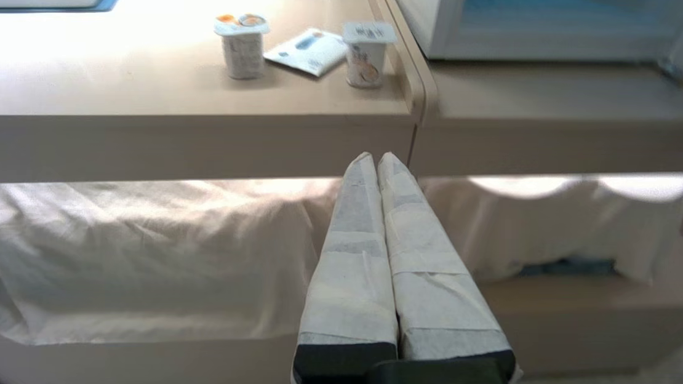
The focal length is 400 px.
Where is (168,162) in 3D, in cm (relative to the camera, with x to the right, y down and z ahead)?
(-20.5, -3.5, 47.4)

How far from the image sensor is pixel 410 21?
0.594m

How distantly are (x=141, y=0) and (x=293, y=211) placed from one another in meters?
0.438

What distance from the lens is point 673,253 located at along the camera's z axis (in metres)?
0.969

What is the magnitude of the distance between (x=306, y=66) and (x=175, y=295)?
530 mm

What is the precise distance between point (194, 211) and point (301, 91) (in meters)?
0.384

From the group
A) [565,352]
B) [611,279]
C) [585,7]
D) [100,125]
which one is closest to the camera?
[100,125]

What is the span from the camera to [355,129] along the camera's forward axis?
0.462 m

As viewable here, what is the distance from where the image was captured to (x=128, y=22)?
1.968 ft

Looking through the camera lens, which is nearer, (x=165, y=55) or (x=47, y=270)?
(x=165, y=55)

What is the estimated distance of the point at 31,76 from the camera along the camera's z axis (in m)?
0.470

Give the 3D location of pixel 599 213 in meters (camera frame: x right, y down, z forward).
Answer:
(0.499, 0.041, 0.770)

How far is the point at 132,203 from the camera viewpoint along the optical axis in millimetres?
746

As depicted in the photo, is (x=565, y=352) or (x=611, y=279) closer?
(x=611, y=279)

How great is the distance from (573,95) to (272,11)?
469mm

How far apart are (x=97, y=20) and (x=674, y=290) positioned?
1.258 metres

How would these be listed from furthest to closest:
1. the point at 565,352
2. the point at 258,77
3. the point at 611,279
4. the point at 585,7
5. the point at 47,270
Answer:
1. the point at 565,352
2. the point at 611,279
3. the point at 47,270
4. the point at 585,7
5. the point at 258,77

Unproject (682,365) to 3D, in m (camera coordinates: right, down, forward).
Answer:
(1.015, 0.517, 1.189)

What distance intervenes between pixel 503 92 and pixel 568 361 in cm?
89.5

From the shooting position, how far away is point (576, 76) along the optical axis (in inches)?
21.40

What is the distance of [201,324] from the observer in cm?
78.0

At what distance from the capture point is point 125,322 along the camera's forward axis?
0.770m
